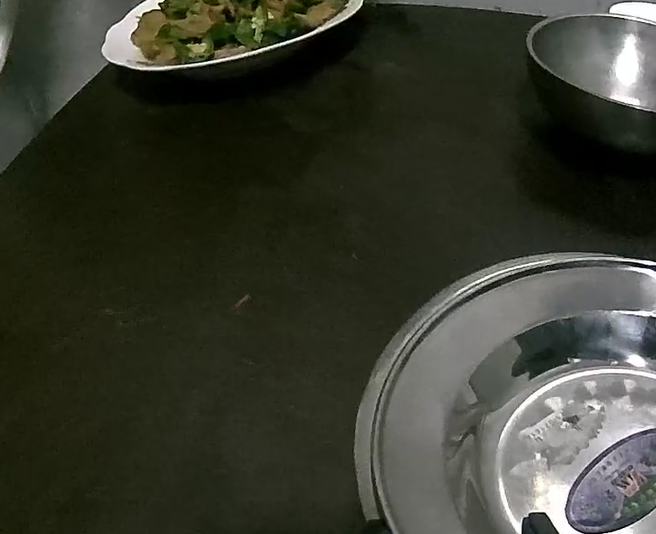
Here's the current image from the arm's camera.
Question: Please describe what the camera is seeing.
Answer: A dark tabletop holds a white dish of green and brownish leafy food at the back left and a metal bowl at the back right. A wide, shiny metal dish with an oval sticker in its center sits at the lower right. Much of the table between them is bare.

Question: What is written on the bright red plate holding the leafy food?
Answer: The plate holding the leafy food is white, not red, and no writing can be seen on it.

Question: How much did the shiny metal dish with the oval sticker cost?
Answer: I can't tell from the photo what that dish cost.

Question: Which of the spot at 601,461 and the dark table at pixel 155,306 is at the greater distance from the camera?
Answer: The dark table at pixel 155,306 is further.

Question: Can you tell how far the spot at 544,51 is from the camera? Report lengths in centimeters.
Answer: 32 centimeters from the camera.

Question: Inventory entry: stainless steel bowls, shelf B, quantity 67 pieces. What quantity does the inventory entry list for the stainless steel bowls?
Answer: The entry lists 67 pieces.

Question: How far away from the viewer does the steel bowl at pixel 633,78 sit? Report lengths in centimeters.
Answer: 33 centimeters or so.

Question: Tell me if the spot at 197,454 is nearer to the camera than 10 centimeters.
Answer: no

